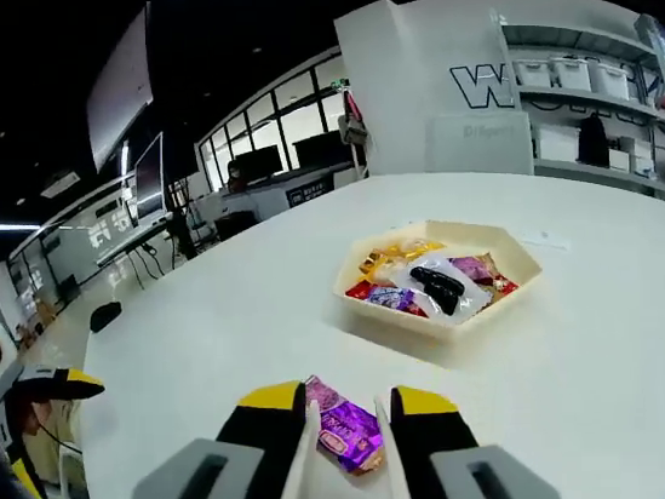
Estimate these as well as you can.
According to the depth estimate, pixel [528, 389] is 11.1 cm from the camera.
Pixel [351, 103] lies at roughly 224.3 cm from the camera.
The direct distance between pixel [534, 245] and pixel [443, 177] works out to 60.9 cm.
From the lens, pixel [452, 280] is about 18.6 cm away.
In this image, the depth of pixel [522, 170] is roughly 69.8 cm.
